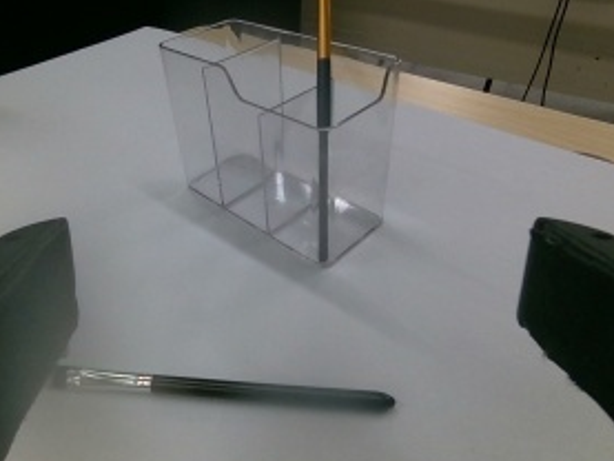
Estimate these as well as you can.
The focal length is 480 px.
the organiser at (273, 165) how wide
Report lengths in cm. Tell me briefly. Best guess: 12.8 cm.
